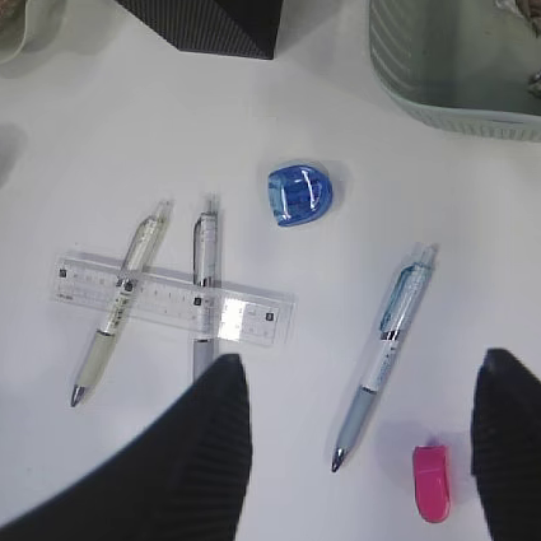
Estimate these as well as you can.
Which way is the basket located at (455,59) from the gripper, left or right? I'm going with right.
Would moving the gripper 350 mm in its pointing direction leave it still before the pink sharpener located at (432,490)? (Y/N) N
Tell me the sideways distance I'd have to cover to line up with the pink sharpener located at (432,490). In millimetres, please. Looks like 44 mm to the right.
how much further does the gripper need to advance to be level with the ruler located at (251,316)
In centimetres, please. 25.6 cm forward.
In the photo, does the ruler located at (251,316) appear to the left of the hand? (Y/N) Y
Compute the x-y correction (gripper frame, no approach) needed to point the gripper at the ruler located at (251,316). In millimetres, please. The gripper should go 65 mm to the left and 144 mm down.
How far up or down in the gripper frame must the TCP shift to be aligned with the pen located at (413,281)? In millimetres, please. The TCP, moving up or down in the tool frame to center on the pen located at (413,281), needs to go 112 mm down.
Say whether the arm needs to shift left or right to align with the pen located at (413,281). Right, that's it.
